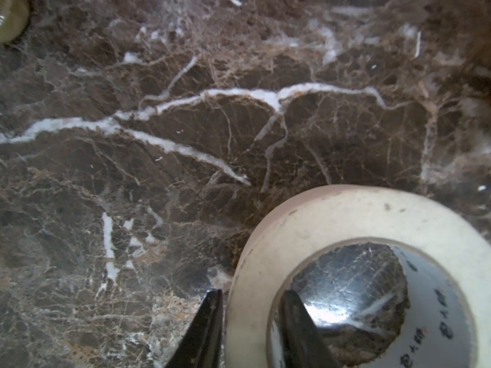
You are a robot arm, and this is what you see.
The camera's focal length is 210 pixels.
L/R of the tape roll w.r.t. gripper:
right
